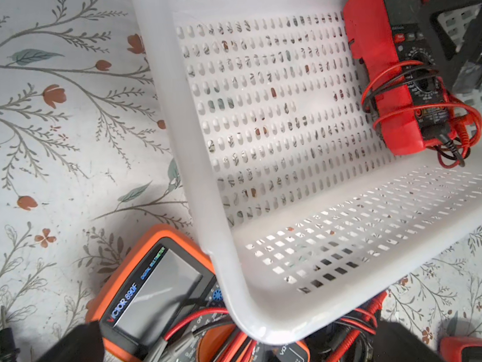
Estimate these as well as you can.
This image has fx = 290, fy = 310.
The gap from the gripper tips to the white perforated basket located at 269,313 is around 0.07 m.
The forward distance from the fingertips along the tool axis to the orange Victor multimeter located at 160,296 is 0.08 m.
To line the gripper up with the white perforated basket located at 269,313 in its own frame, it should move 0.02 m right and 0.05 m down.
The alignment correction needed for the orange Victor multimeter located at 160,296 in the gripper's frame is 0.05 m left and 0.07 m down.
